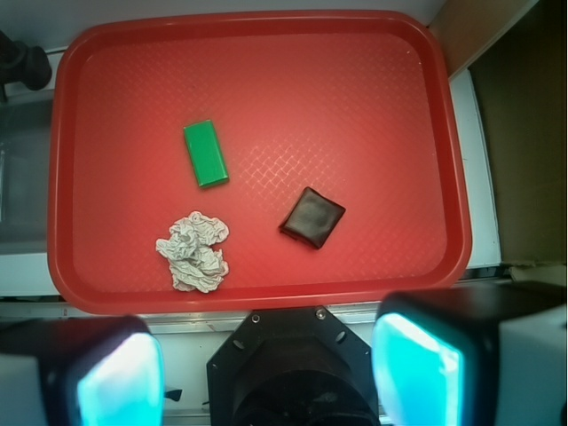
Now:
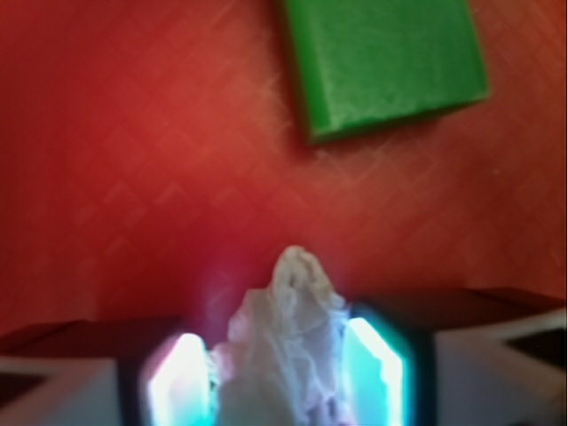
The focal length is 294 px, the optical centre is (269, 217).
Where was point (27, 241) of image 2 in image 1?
[131, 219]
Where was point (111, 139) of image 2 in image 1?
[154, 193]
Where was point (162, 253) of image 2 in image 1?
[167, 218]
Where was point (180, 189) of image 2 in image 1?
[170, 203]
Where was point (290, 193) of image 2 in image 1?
[195, 201]
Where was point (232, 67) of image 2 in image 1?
[180, 176]
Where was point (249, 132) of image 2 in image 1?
[185, 189]
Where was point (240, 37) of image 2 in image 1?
[182, 170]
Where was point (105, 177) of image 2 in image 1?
[153, 202]
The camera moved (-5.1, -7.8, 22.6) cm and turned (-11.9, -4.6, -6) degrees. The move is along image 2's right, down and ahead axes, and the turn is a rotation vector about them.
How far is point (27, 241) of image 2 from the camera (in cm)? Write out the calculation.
Same point in image 1: (131, 219)
Lens distortion: too large to triangulate
Depth by eye ≈ 6.9 cm
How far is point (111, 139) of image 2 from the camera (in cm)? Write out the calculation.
Same point in image 1: (154, 193)
Lens distortion: small
Without the rotation = (154, 193) rotated by (11.9, 4.6, 6) degrees = (183, 120)
Disparity in x = 183 - 111 = 72 px
Pixels from centre = 183 - 269 = -86 px
Depth = (focal length × move right - pixels from centre × move ahead) / disparity = (294 × (-5.1) - (-86) × 22.6) / 72 = (-1499.4 - (-1943.6)) / 72 = 444.2 / 72 = 6.2 cm
